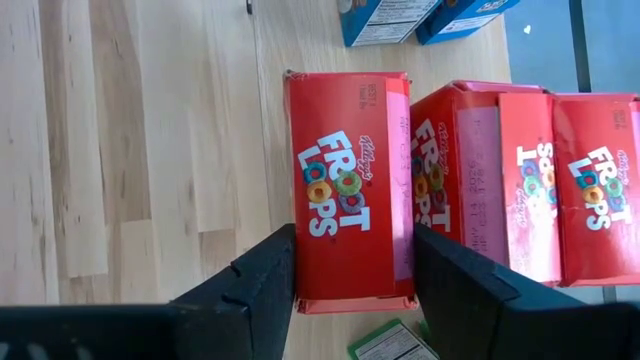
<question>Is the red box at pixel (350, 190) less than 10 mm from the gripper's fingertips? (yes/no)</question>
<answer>No</answer>
